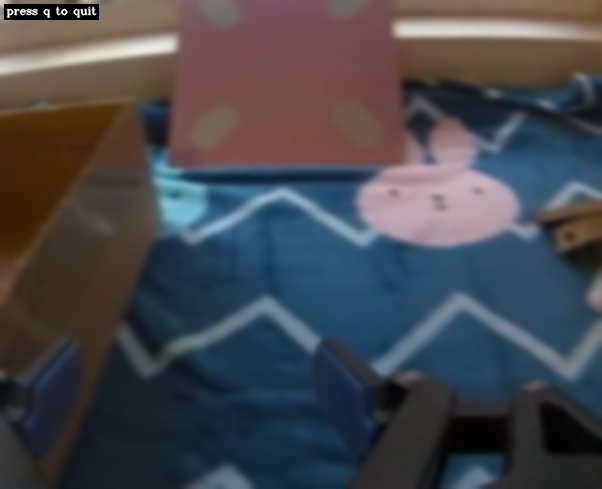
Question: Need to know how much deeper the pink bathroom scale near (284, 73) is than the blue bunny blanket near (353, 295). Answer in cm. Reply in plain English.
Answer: by 17.7cm

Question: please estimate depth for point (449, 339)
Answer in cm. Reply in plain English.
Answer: Around 40.2cm.

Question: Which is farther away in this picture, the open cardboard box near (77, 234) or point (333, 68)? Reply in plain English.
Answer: Point (333, 68) is the more distant one.

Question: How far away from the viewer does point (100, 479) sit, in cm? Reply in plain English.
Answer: Roughly 32.1cm.

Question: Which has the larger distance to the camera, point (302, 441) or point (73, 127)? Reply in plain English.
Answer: point (73, 127)

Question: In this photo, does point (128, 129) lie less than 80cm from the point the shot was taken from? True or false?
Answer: true

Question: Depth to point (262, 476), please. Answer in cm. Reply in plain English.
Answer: About 32.4cm.

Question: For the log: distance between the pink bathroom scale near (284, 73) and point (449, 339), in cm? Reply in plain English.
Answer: My estimate is 36.2cm.

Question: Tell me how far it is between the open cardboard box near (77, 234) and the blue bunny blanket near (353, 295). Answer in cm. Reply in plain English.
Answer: It's about 21.3cm.

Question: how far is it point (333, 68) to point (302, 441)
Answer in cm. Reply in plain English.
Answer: I'd say 42.1cm.

